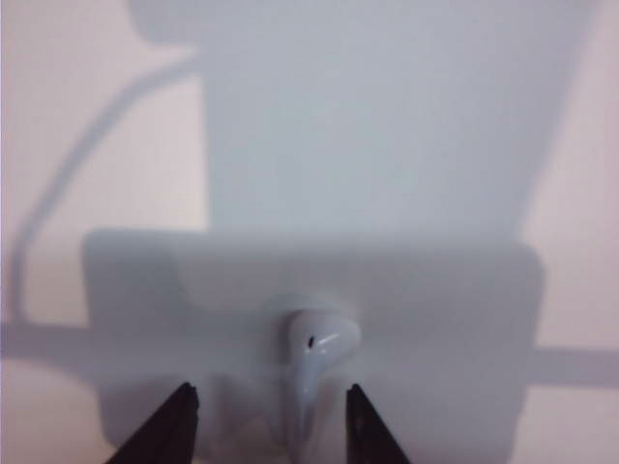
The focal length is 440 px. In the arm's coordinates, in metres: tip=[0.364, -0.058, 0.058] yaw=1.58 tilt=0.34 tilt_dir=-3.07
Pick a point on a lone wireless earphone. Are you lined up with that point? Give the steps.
Lone wireless earphone: pixel (310, 367)
Going straight down, the gripper lands at: (282, 362)
Offset right in the picture ≈ 0.007 m
Offset up in the picture ≈ 0.002 m
Picture right, in the arm's axes = (cos(yaw), sin(yaw)) = (cos(1.58), sin(1.58)) = (-0.009, 1.000)
Picture up, in the arm's axes = (-sin(yaw), cos(yaw)) = (-1.000, -0.009)
Move = offset right × picture right + offset up × picture up = 0.007 × (-0.009, 1.000) + 0.002 × (-1.000, -0.009) = (-0.002, 0.007) m
Goal = tip + move = (0.364, -0.058) + (-0.002, 0.007) = (0.362, -0.051) m
Length of the move = √((-0.002)² + 0.007²) = 0.007 m
Lined up (within 0.02 m)? 0.007 < 0.02, so yes
